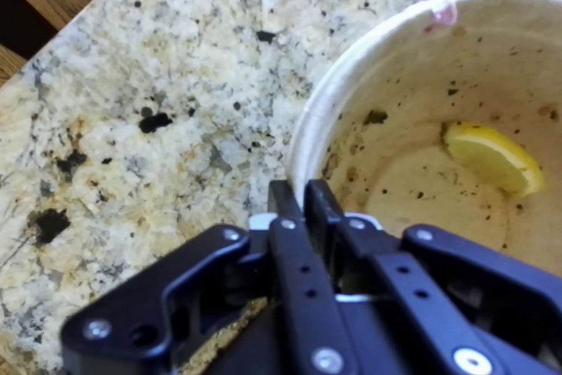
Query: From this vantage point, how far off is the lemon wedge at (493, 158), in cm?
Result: 20.7
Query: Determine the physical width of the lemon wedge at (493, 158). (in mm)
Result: 25
